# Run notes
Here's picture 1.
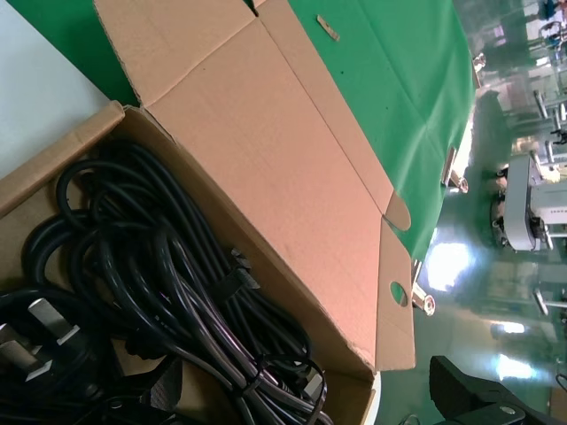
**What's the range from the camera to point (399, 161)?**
17.2 inches

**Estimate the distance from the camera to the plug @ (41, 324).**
5.9 inches

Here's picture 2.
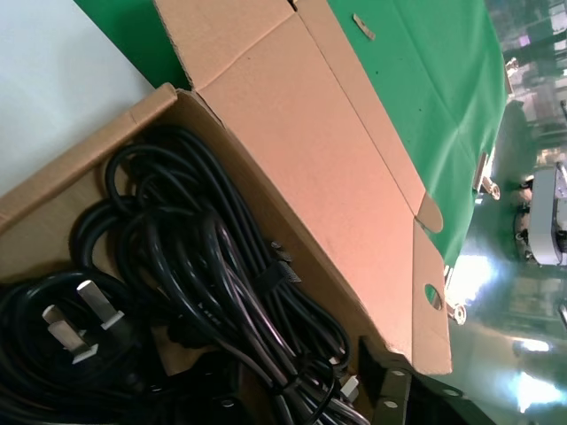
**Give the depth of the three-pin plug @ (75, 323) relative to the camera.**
5.7 inches

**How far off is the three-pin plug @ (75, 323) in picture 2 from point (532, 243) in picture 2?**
145.2 inches

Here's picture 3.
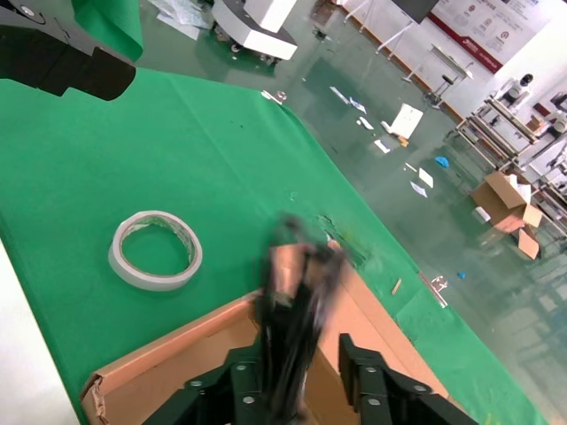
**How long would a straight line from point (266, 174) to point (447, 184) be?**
153.2 inches

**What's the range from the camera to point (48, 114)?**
15.7 inches

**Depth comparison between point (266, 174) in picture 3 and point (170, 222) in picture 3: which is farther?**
Point (266, 174) in picture 3

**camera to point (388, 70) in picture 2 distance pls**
14.6 inches

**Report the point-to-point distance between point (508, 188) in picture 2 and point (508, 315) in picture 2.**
44.4 inches

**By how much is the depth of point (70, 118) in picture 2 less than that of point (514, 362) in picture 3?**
86.8 inches

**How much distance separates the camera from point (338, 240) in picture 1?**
11.0 inches

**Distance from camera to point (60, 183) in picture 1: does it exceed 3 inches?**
Yes

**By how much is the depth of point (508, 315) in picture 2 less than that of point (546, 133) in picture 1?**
62.8 inches

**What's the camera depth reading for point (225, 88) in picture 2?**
7.0 inches

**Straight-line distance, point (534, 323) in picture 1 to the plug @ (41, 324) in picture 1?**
192.5 inches

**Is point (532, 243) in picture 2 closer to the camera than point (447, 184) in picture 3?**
Yes

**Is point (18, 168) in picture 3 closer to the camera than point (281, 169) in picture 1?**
No

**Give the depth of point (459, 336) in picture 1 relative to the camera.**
101.1 inches

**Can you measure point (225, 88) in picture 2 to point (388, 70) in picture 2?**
10.1 inches

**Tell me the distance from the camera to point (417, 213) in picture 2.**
14.4 inches

